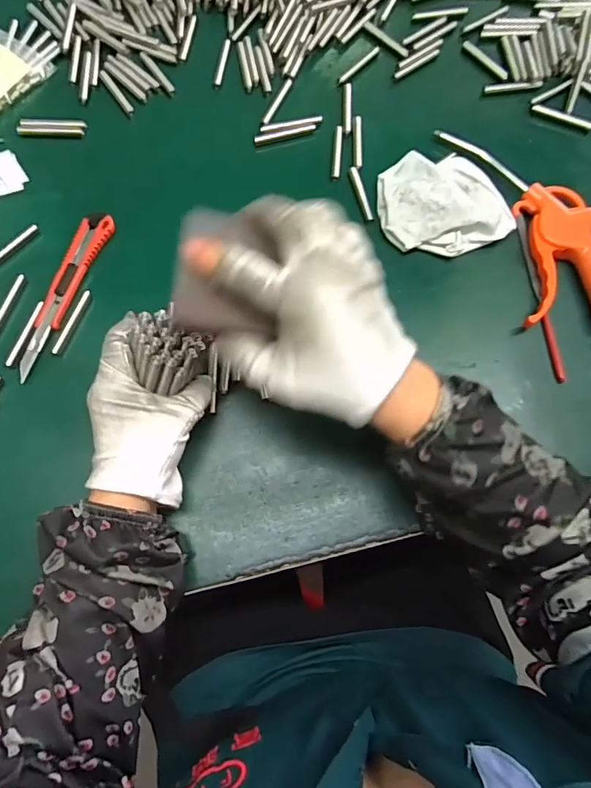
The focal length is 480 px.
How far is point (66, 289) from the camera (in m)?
0.382
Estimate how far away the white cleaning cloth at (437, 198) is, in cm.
40.7
